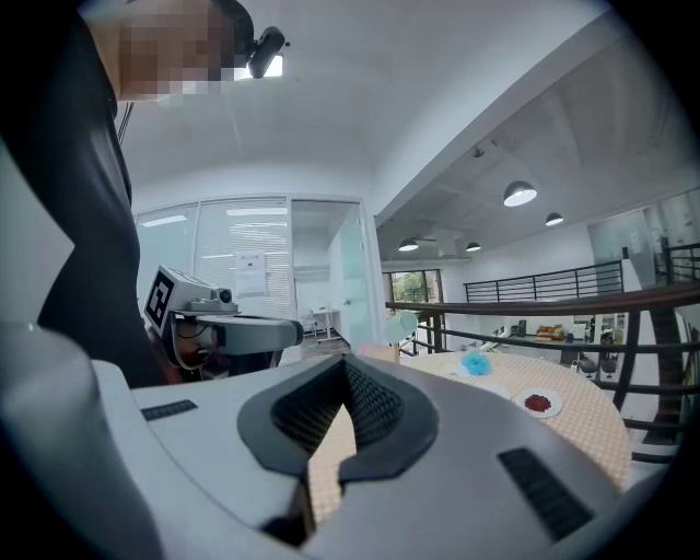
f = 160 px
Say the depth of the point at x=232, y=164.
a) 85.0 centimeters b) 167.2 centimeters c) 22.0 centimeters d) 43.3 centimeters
b)
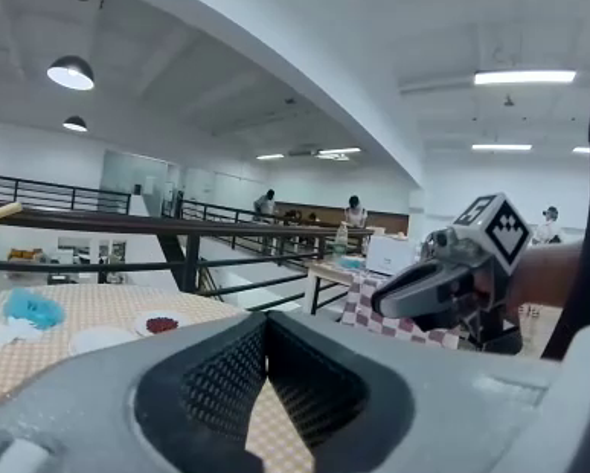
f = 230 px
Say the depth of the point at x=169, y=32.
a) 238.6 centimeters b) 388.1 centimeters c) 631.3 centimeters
a)
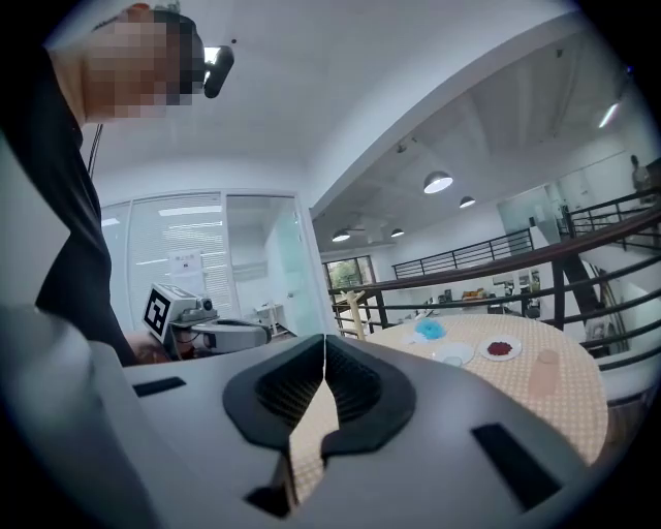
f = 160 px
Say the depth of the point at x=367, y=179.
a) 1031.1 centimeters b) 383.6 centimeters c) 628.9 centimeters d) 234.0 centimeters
b)
